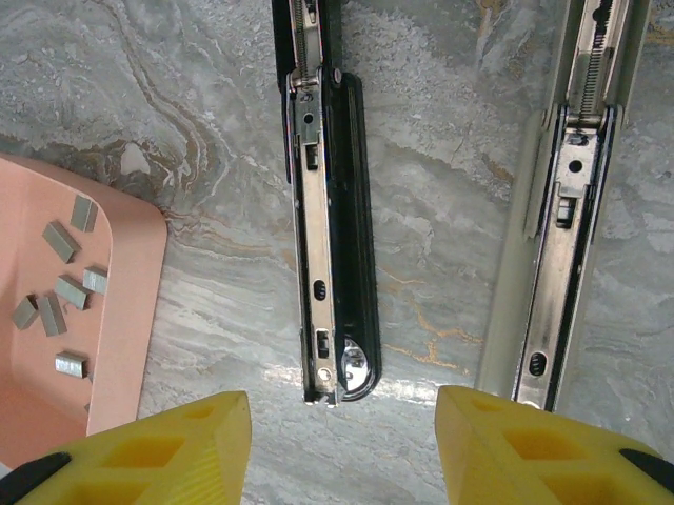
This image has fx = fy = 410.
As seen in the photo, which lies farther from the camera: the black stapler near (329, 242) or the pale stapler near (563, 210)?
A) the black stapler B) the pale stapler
A

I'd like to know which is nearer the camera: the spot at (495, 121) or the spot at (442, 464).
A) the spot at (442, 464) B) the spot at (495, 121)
A

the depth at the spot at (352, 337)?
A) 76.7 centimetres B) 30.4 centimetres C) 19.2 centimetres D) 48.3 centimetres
C

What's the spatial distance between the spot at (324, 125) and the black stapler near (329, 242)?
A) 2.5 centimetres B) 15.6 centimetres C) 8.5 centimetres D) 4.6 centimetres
D

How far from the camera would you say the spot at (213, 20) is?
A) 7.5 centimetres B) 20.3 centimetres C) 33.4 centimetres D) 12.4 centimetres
B

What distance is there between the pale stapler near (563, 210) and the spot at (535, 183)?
1.6 centimetres

